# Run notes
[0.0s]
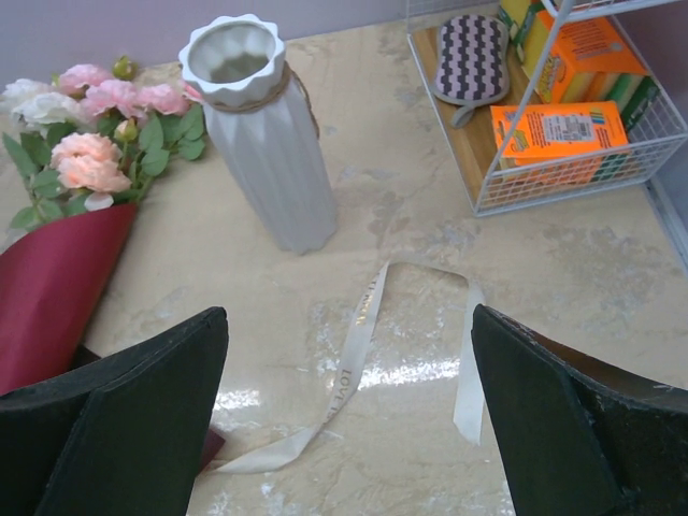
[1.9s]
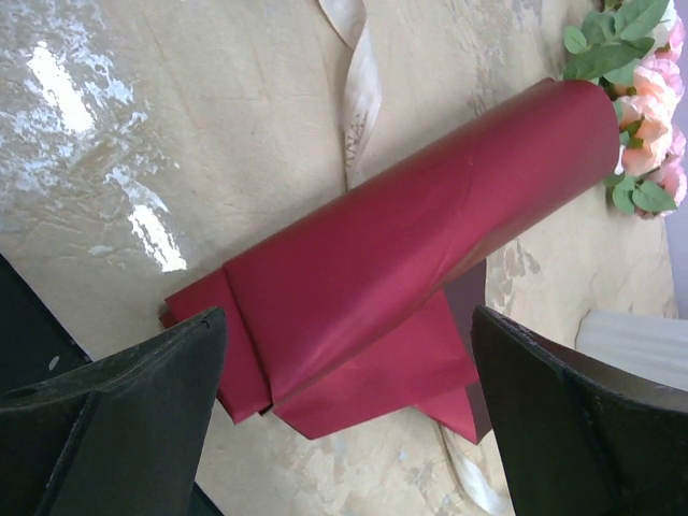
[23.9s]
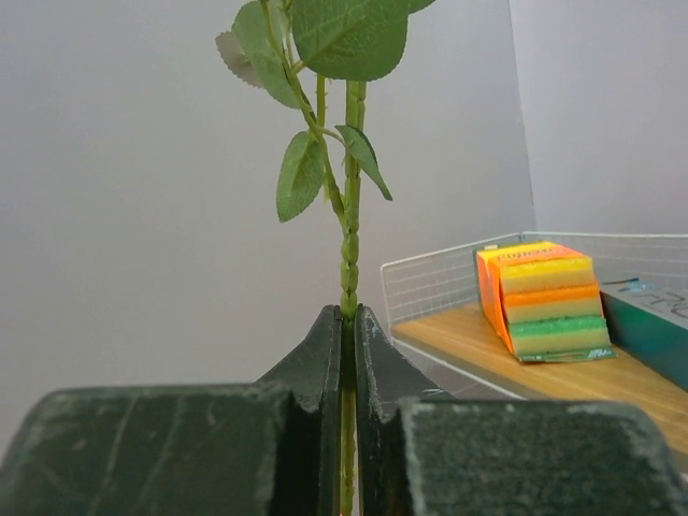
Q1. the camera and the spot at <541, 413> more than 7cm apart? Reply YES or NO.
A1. NO

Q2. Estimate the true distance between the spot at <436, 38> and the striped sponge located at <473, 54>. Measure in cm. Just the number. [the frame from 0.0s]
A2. 7.2

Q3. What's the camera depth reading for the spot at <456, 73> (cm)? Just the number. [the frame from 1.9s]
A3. 32.3

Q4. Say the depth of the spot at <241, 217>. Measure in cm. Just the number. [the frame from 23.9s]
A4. 42.9

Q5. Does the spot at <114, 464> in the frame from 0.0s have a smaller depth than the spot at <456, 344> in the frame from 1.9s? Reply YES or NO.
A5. YES

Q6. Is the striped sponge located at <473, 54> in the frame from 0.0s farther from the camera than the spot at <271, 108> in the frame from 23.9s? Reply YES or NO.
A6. YES

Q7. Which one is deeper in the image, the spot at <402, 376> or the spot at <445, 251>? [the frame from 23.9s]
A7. spot at <445, 251>

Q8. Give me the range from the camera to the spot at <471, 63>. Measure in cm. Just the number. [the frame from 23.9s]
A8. 51.5

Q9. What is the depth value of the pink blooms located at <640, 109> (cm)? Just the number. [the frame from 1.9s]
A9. 39.0

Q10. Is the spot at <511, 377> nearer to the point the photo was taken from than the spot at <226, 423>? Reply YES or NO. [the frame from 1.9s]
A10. YES

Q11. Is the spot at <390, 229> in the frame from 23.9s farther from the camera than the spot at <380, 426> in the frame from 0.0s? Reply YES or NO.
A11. YES

